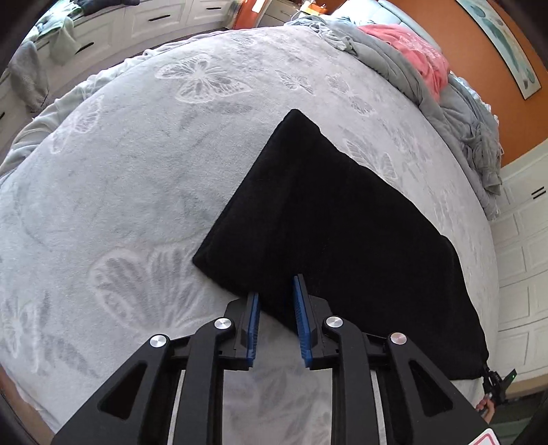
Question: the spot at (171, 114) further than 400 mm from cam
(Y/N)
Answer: N

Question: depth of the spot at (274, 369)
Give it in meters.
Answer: 0.130 m

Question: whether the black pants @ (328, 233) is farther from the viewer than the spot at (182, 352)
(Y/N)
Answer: Y

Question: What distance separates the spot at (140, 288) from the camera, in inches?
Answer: 4.4 in

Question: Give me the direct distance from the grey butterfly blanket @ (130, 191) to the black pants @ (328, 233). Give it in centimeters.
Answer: 15.6 cm

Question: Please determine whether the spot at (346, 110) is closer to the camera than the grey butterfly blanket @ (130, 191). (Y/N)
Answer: N

